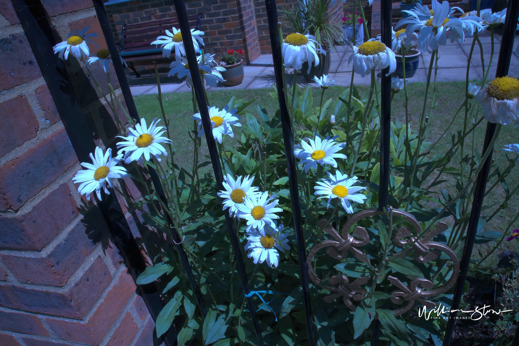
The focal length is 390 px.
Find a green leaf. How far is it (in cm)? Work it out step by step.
Pixel: (168, 314)
Endpoints: (157, 335), (180, 292)
Size in the image = √((180 - 157)² + (335 - 292)²) = 49 px
True size ≈ 9.0 cm
Distance from the camera = focal length × true size / size in the image = 390 × 9.0 / 49 = 71.6 cm
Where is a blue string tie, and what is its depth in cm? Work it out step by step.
Pixel: (263, 300)
Endpoints: (250, 291), (277, 316)
Size in the image = √((277 - 250)² + (316 - 291)²) = 37 px
True size ≈ 5.7 cm
Distance from the camera = focal length × true size / size in the image = 390 × 5.7 / 37 = 60.1 cm
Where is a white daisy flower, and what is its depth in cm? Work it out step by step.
Pixel: (203, 69)
Endpoints: (169, 66), (224, 80)
Size in the image = √((224 - 169)² + (80 - 66)²) = 57 px
True size ≈ 8.9 cm
Distance from the camera = focal length × true size / size in the image = 390 × 8.9 / 57 = 60.9 cm
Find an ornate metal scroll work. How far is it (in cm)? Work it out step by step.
Pixel: (402, 242)
Endpoints: (308, 255), (459, 267)
Size in the image = √((459 - 308)² + (267 - 255)²) = 151 px
True size ≈ 21.0 cm
Distance from the camera = focal length × true size / size in the image = 390 × 21.0 / 151 = 54.2 cm
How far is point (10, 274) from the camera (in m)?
0.618
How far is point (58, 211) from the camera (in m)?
0.574
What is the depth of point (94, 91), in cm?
65.1
